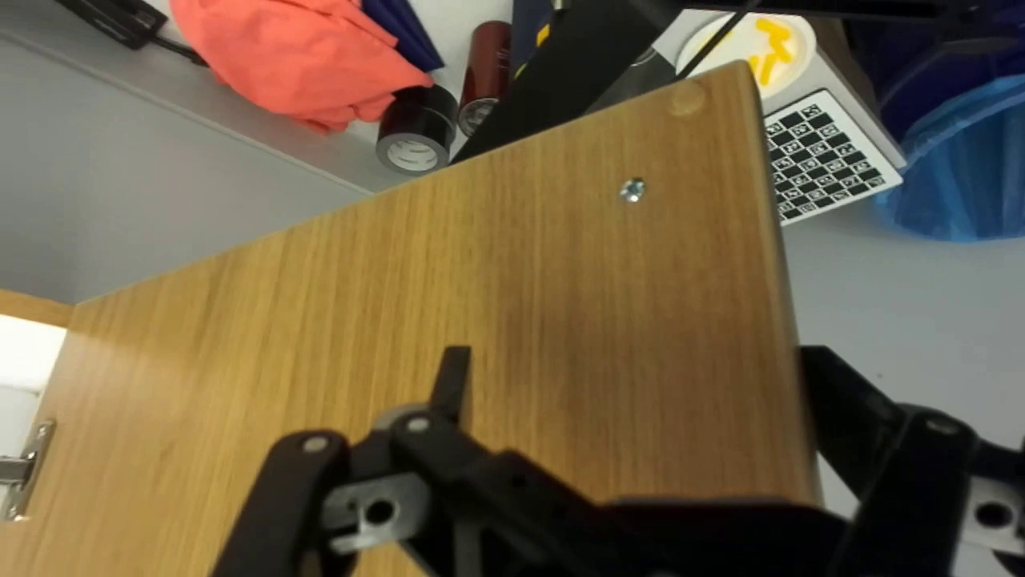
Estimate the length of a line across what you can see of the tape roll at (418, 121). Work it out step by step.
True size ≈ 11.4 cm
Edges: (380, 123), (454, 135)
Size in the image = √((454 - 380)² + (135 - 123)²) = 75 px
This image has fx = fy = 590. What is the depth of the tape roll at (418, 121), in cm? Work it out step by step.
Distance from the camera = focal length · true size / size in the image = 590 · 11.4 / 75 = 89.7 cm
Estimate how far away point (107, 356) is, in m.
0.36
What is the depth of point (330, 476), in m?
0.10
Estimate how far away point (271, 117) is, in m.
0.94
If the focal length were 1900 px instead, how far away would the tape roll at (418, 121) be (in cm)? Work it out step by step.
Distance from the camera = focal length · true size / size in the image = 1900 · 11.4 / 75 = 288.8 cm
